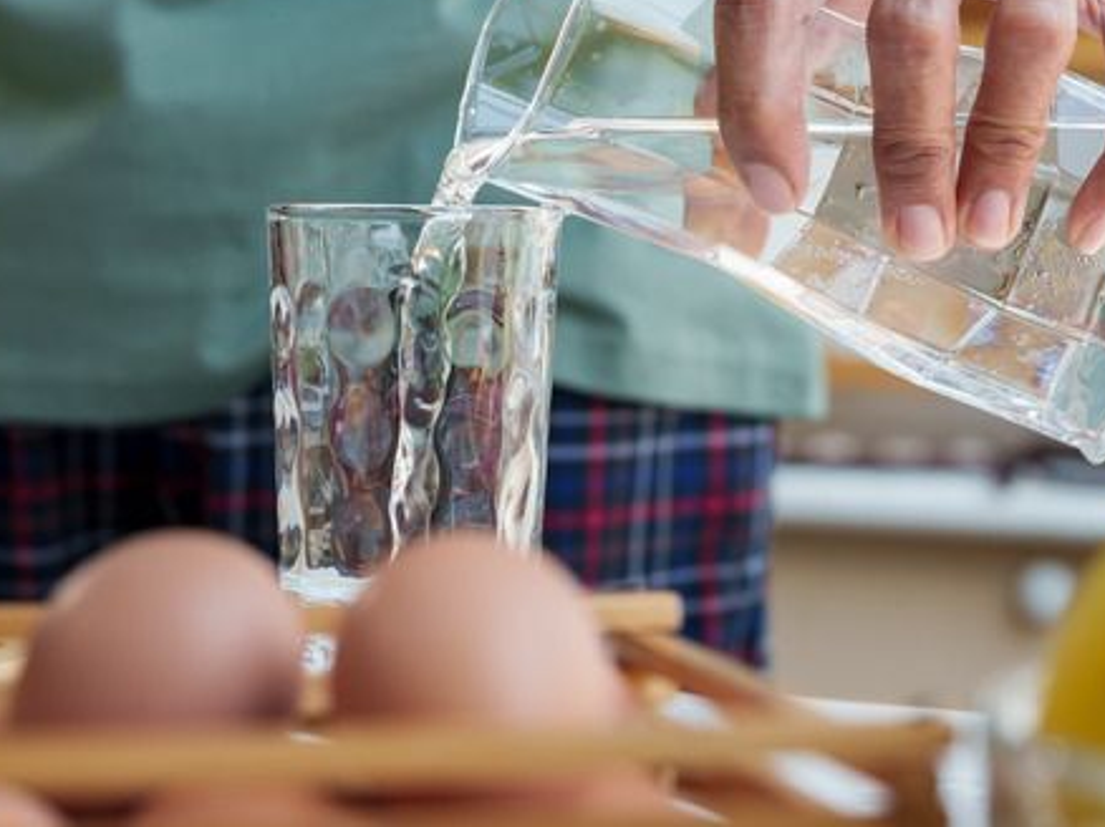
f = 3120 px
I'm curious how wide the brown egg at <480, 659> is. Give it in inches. Approximately 1.8 inches.
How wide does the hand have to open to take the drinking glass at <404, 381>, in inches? Approximately 2.7 inches.
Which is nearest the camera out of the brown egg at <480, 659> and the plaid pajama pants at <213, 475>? The brown egg.
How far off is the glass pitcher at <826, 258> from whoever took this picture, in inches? Approximately 34.2 inches.
